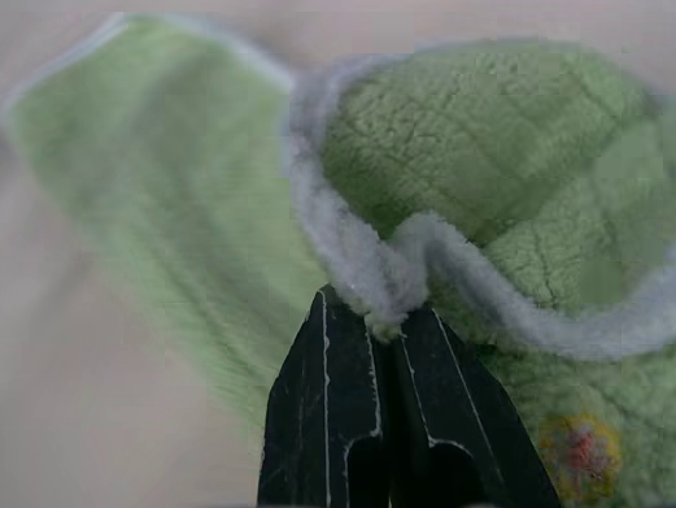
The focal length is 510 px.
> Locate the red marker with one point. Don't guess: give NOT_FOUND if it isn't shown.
NOT_FOUND
> What's the depth of the towel at (487, 163) in this frame? Don't guess: give NOT_FOUND if it isn't shown.
111 millimeters
